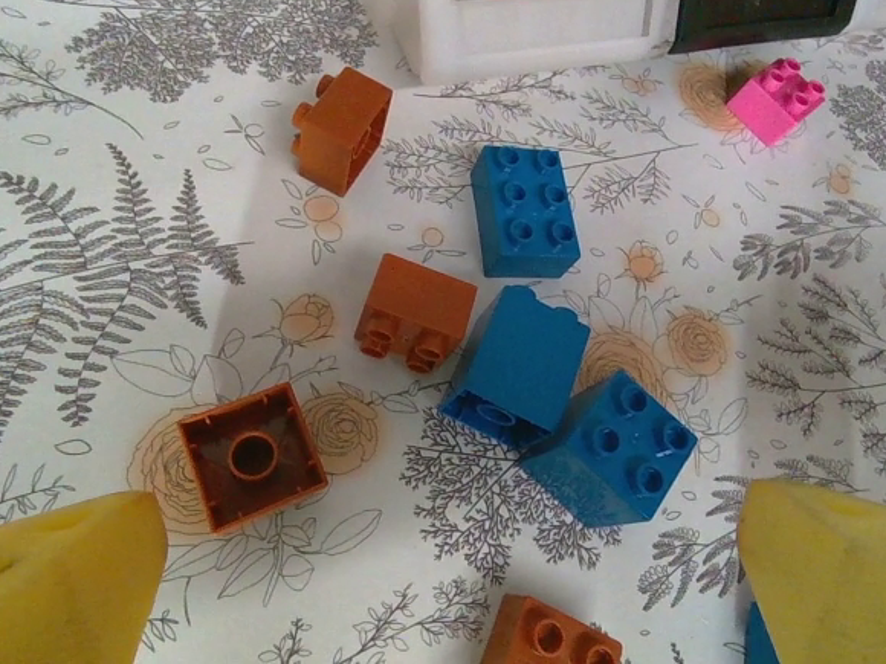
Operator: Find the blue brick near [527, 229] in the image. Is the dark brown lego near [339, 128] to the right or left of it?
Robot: Left.
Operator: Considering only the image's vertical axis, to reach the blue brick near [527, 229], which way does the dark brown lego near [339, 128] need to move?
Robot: Down.
